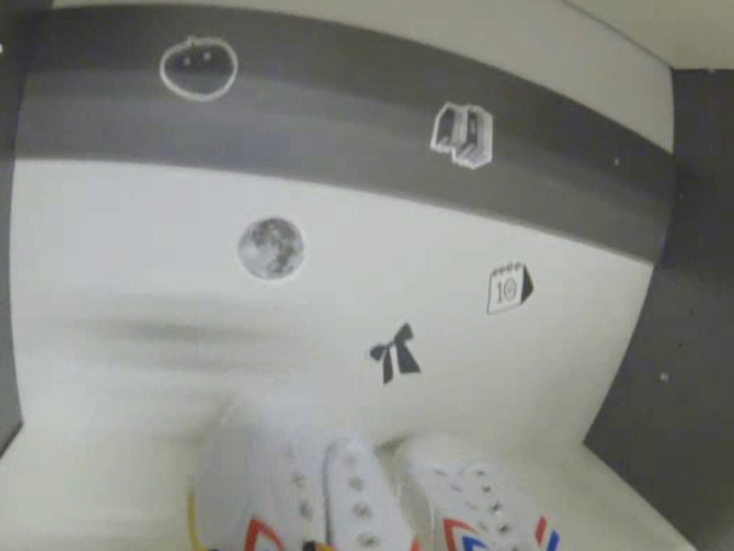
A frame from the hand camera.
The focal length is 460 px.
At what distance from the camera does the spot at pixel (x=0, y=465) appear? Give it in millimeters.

~203 millimeters

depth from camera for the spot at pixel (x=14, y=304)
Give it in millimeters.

~235 millimeters

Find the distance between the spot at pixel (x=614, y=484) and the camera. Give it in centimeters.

~34.1 centimeters

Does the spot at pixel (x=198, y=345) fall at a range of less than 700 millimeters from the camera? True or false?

True

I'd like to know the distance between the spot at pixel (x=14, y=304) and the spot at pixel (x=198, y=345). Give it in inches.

~5.3 inches

